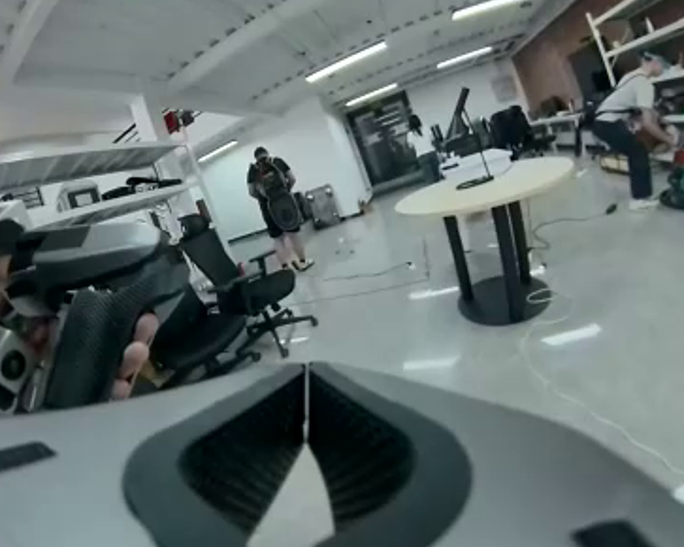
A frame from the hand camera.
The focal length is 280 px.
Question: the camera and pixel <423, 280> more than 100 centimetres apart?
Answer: Yes.

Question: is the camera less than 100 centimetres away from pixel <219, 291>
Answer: No.

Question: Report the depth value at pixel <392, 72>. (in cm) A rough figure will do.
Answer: It's about 466 centimetres away.

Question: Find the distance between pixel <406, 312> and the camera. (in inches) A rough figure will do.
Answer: Looks like 75 inches.

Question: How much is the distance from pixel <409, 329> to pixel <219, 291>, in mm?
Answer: Somewhere around 1166 millimetres.

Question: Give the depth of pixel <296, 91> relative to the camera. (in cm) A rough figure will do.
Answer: The depth is 419 centimetres.

